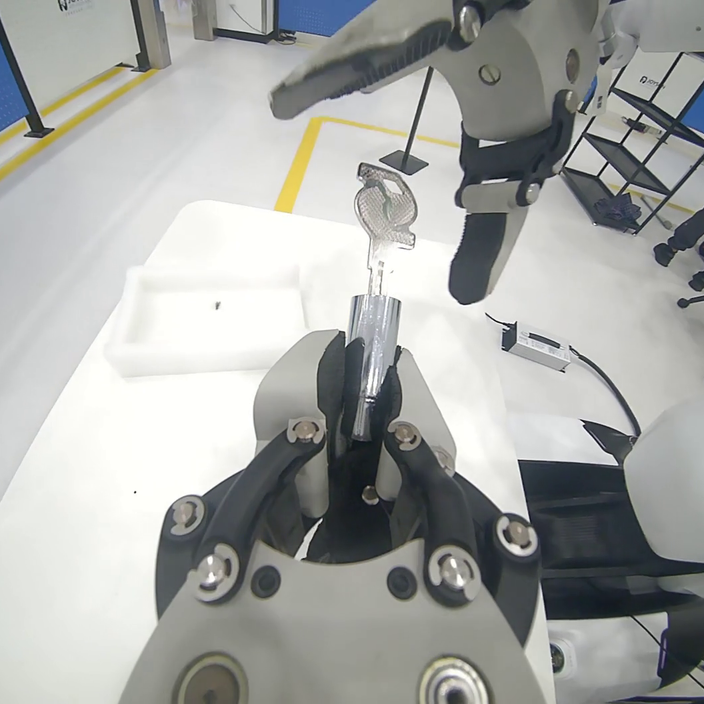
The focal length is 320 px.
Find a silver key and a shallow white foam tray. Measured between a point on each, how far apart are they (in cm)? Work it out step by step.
Silver key: pixel (384, 204), depth ≈ 11.7 cm
Shallow white foam tray: pixel (179, 321), depth ≈ 45.2 cm
Offset in the image plane ≈ 24.3 cm
Depth offset = 45.2 - 11.7 = 33.5 cm
Total distance = √(offset in the image plane² + depth offset²) = √(24.3² + 33.5²) = 41.4 cm
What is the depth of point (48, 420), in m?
0.364
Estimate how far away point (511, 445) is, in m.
0.435
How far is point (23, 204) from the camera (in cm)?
150.7
